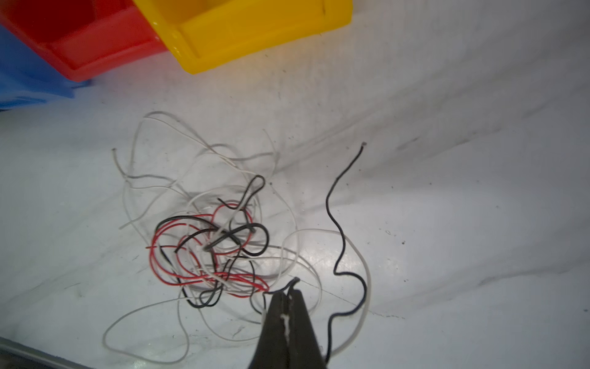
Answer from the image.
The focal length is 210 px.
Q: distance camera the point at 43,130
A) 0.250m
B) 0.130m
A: A
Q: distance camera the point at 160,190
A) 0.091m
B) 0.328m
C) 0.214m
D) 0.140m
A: C
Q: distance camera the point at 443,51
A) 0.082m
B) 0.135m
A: B
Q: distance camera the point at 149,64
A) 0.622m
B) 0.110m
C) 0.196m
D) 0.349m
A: C
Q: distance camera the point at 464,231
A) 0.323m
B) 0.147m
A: B
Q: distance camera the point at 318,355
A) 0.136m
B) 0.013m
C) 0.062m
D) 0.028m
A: C
